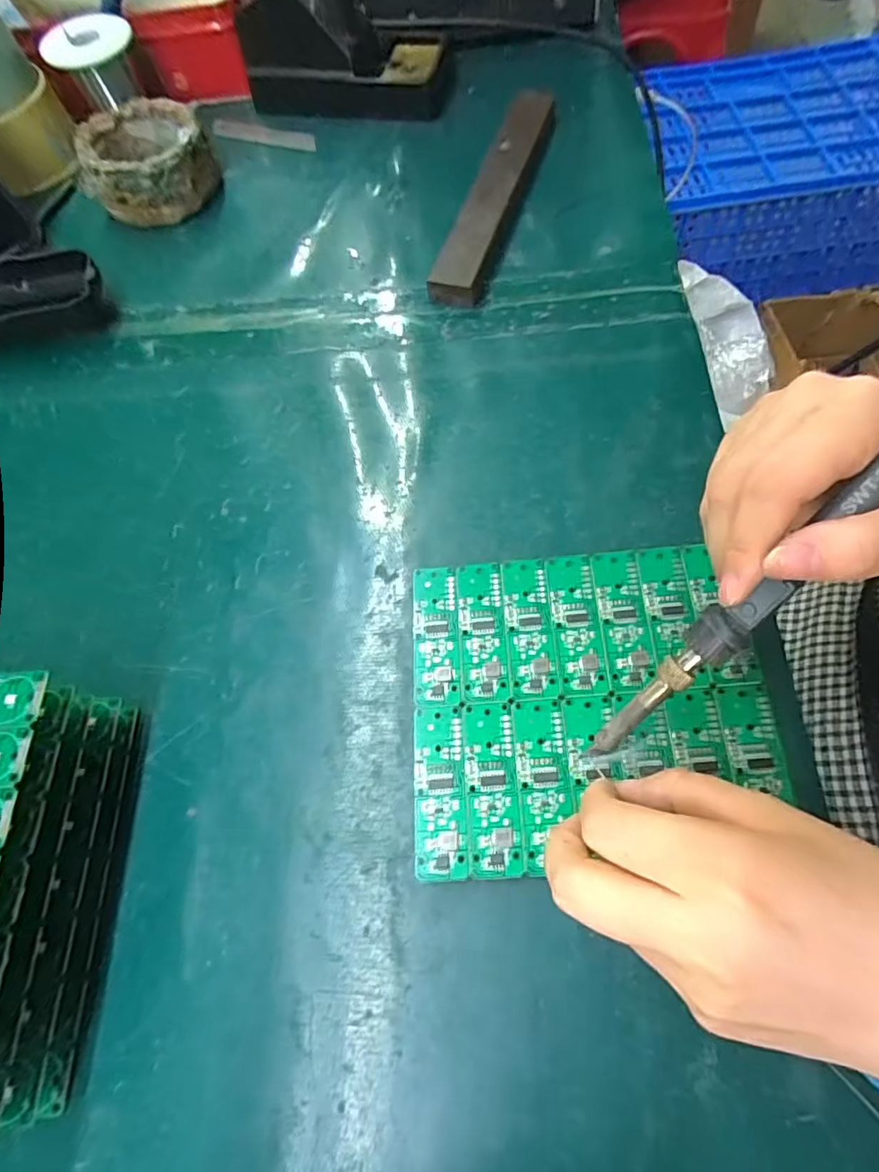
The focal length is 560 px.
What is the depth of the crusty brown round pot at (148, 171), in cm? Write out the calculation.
Edge pixels: (78, 163), (219, 163)
True size ≈ 10.4 cm
Apparent size = 219 − 78 = 141 px
Depth = focal length × true size / apparent size = 560 × 10.4 / 141 = 41.3 cm
